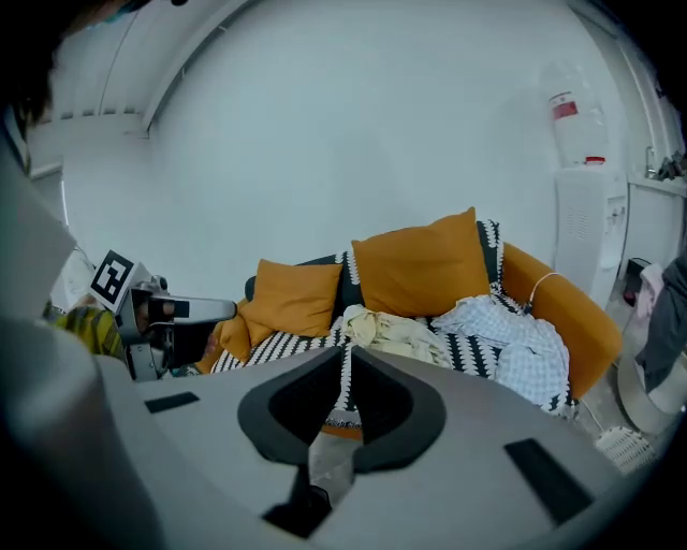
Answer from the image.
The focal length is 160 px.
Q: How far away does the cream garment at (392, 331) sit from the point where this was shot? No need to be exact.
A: Approx. 52 centimeters.
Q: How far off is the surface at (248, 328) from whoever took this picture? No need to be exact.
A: Approx. 80 centimeters.
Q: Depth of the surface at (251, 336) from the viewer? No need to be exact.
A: Approx. 77 centimeters.
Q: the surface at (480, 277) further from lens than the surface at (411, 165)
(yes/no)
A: No.
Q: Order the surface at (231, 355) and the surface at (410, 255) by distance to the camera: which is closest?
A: The surface at (410, 255).
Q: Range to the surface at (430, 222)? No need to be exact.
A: Approx. 66 centimeters.
